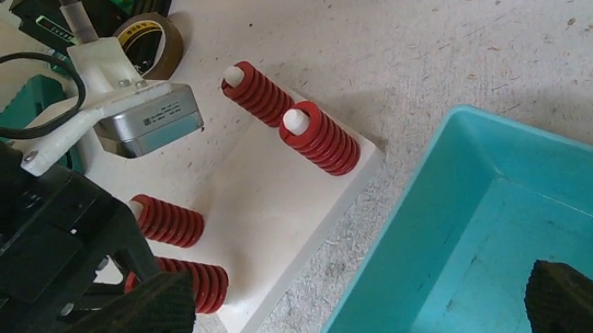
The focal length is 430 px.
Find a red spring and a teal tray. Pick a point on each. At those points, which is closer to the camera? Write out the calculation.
Red spring: pixel (257, 93), depth ≈ 28.2 cm
Teal tray: pixel (430, 329), depth ≈ 23.0 cm
Compare the depths: 23.0 < 28.2
Answer: teal tray
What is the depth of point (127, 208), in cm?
21.3
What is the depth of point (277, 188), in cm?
31.4
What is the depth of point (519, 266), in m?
0.221
